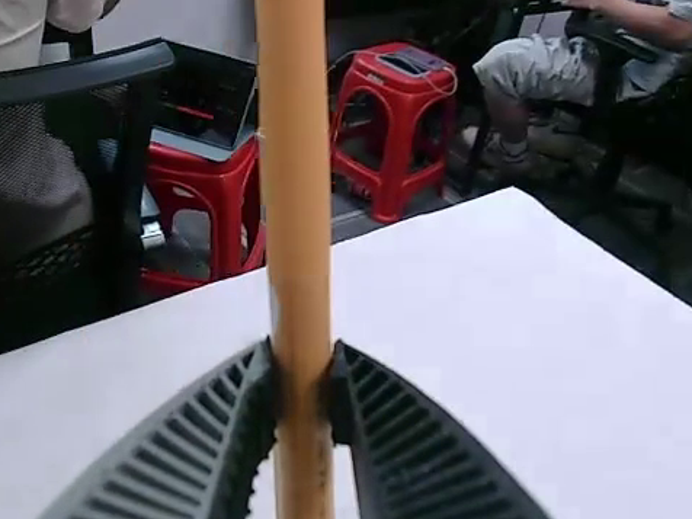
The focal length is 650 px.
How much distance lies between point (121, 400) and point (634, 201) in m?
2.279

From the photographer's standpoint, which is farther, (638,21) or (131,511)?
(638,21)

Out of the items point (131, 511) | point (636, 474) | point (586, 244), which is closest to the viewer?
point (131, 511)

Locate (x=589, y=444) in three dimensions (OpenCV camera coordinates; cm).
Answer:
(19.5, 14.7, 54.2)

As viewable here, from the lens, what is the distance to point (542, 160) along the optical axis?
253.7cm

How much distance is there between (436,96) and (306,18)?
223.5 cm

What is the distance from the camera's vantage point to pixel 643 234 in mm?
2365

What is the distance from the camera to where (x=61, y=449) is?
1.521ft

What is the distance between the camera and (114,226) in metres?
0.794

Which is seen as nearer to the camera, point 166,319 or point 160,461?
point 160,461

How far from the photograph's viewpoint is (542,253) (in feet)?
2.456

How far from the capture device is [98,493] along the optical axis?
0.293 ft

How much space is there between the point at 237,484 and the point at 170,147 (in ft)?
4.972

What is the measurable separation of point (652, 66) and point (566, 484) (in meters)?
1.889

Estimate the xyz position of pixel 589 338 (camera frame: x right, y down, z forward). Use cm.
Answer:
(23.4, 7.5, 64.7)

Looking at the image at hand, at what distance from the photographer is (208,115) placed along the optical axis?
63.43 inches

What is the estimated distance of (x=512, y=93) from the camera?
2190 mm

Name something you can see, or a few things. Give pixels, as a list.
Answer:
- black mesh chair [6,156]
